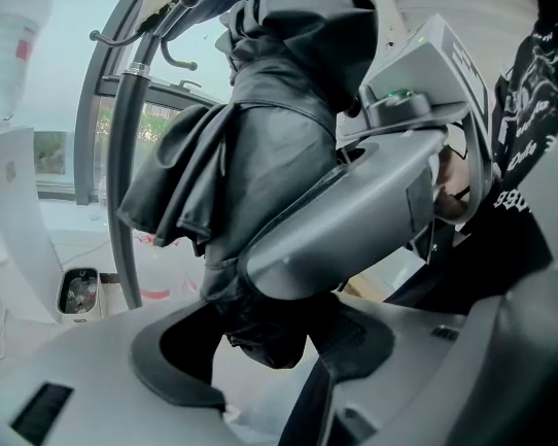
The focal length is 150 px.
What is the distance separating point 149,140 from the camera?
0.618 metres

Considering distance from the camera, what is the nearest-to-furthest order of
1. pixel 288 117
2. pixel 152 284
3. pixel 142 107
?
1. pixel 288 117
2. pixel 142 107
3. pixel 152 284

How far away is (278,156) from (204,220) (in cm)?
5.2

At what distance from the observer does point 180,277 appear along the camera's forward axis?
2.032ft

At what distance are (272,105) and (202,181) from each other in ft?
0.199

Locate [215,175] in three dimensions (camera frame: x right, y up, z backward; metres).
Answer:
(-0.034, 0.025, -0.076)

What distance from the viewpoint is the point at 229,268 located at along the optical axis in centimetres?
8.1

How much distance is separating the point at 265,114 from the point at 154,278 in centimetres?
71.2

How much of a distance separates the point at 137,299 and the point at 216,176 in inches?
19.64

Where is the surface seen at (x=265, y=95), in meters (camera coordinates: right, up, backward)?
(-0.007, 0.078, -0.078)

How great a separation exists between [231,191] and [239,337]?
101mm

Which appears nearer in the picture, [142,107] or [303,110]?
[303,110]

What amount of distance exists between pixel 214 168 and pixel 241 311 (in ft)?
0.282

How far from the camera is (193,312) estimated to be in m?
0.070

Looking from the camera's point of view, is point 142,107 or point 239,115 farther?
point 142,107

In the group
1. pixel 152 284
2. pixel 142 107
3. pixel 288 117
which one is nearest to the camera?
pixel 288 117

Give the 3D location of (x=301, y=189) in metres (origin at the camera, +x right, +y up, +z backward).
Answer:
(0.012, 0.018, -0.080)

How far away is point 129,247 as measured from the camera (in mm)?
251

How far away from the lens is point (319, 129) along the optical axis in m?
0.079

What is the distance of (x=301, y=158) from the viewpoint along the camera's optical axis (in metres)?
0.077

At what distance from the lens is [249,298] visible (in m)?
0.083

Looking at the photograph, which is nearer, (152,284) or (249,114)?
(249,114)

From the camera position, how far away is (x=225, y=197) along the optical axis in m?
0.083
